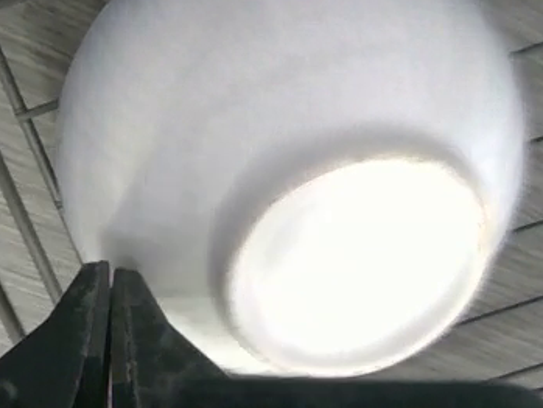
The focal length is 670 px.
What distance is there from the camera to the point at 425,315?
14.6 cm

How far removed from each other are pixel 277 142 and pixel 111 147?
0.04 meters

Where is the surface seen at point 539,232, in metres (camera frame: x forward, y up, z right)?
(0.266, -0.010, 0.093)

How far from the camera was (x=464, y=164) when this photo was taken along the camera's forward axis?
13.4 centimetres

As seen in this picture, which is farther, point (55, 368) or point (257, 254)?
point (257, 254)

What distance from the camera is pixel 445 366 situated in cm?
28.7

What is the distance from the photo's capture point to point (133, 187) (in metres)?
0.13

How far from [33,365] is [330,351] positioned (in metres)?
0.07

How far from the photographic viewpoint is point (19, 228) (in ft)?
0.67

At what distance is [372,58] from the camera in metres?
0.13

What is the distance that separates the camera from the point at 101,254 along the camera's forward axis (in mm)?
141

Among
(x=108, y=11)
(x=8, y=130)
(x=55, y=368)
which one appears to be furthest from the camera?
(x=8, y=130)

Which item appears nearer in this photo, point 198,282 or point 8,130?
point 198,282

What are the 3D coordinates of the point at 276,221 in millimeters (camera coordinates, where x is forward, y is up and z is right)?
(123, -3, 0)

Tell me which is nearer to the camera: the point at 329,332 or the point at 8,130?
the point at 329,332

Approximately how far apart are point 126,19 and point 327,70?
44 millimetres

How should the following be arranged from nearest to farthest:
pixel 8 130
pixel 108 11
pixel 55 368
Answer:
pixel 55 368 → pixel 108 11 → pixel 8 130

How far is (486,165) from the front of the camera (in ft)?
0.46

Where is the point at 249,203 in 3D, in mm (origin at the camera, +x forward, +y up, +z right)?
(123, 0, -4)

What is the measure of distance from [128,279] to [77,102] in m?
0.04

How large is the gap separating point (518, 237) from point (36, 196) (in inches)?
6.73

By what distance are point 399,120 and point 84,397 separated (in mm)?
77

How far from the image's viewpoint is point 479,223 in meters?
0.14
